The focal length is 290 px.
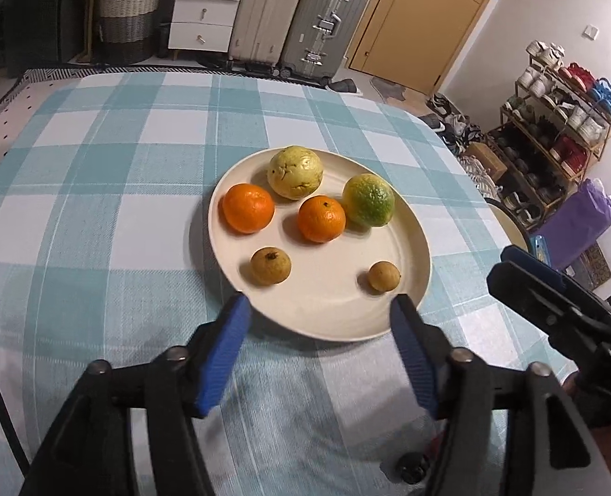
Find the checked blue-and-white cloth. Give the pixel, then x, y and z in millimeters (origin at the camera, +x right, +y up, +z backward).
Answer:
[118,192], at (-170, 46, -216)

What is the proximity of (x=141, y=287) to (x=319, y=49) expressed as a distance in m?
1.571

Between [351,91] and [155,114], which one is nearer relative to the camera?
[155,114]

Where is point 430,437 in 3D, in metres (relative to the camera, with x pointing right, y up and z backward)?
(0.096, -0.154, -0.175)

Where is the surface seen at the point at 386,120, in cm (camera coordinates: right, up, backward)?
(14.1, 22.1, -45.0)

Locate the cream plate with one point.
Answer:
(327, 323)

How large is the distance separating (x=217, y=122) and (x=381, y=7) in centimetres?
201.7

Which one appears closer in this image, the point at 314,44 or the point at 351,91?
the point at 314,44

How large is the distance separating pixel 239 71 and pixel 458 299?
1547 millimetres

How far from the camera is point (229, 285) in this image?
0.677ft

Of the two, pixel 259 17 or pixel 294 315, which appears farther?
pixel 259 17

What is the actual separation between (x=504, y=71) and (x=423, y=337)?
240.4cm

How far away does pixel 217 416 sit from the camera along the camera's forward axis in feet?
0.499

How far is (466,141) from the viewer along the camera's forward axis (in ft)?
5.297

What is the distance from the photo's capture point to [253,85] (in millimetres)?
389

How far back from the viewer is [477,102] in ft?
5.795

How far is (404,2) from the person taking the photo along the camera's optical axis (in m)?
1.394

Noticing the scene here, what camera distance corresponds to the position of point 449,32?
159.9cm

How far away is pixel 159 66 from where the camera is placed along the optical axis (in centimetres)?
117.0
